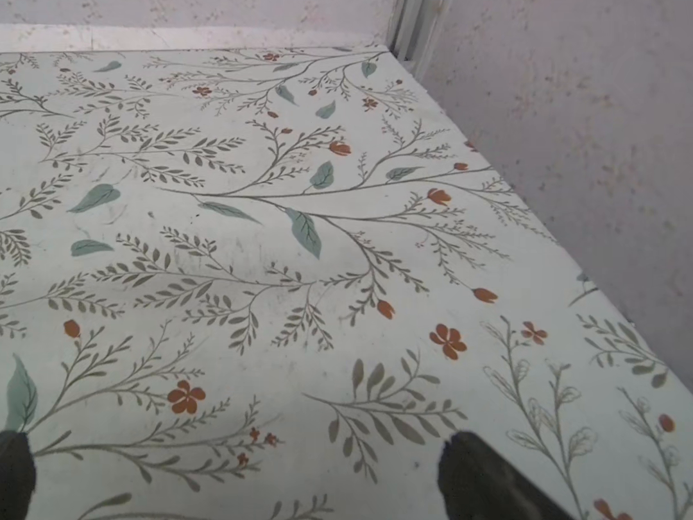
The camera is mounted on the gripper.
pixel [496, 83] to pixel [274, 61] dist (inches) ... 8
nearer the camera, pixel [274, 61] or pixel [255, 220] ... pixel [255, 220]
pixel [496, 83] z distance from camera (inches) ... 16
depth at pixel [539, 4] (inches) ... 14
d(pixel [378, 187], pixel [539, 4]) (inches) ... 8
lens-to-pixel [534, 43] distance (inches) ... 14
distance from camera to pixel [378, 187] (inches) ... 12
